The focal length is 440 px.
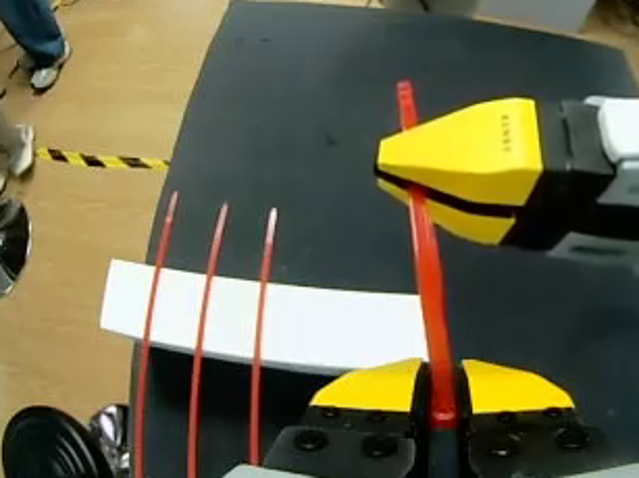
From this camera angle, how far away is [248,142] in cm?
53.4

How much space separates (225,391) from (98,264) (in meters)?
1.098

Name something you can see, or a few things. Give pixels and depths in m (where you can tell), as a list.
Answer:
- white block (275, 325): 0.343 m
- tape (423, 262)

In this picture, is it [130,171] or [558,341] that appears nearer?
[558,341]

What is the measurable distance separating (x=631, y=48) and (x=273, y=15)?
1.954 m

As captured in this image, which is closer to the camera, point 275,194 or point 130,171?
point 275,194

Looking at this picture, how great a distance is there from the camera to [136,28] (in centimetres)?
171.0

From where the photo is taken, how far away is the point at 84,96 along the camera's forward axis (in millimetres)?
1580

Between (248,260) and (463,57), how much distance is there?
41.7 centimetres

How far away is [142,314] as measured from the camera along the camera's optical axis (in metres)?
0.349

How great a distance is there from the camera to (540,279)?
453 millimetres

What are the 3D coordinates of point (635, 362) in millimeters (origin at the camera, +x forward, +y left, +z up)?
(405, -351, -162)

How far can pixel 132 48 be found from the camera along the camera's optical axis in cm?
166.3

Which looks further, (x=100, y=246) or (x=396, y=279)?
(x=100, y=246)

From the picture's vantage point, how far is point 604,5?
1.727 meters

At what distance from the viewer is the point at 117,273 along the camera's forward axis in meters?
0.362

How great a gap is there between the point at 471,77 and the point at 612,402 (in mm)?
471

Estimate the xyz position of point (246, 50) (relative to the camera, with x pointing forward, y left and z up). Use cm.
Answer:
(59.2, 11.7, 26.1)
